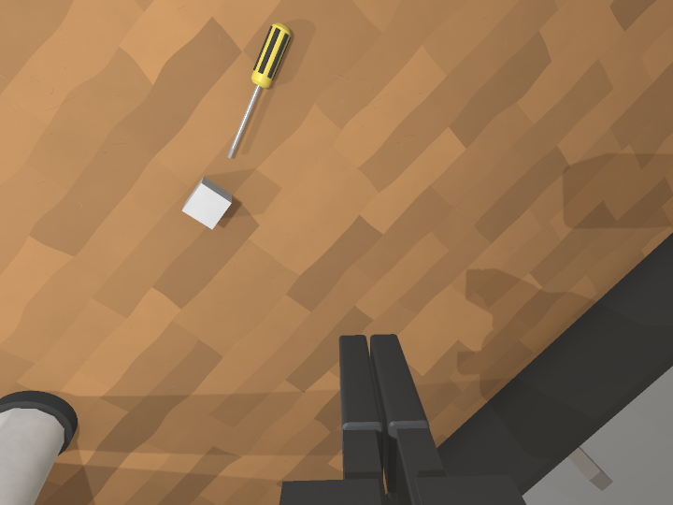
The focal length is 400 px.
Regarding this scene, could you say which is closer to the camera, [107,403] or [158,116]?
[158,116]

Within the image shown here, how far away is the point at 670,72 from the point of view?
478 mm

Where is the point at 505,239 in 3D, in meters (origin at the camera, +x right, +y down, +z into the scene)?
(0.216, -0.016, 0.515)

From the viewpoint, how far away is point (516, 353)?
1.952ft

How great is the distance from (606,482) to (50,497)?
1.895m

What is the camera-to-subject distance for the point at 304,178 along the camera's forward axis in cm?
42.6

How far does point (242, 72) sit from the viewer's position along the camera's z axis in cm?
37.6

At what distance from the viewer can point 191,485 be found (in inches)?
21.61

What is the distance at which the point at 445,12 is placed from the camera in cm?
39.7

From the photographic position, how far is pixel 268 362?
503 mm

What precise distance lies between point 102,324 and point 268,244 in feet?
0.652

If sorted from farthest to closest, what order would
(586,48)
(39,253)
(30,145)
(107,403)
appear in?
1. (107,403)
2. (586,48)
3. (39,253)
4. (30,145)

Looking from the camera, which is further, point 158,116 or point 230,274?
point 230,274

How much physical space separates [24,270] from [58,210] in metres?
0.073

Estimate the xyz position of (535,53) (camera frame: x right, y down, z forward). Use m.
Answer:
(0.214, -0.214, 0.433)

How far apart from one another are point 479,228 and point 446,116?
14.6cm

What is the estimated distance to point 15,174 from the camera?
365 mm
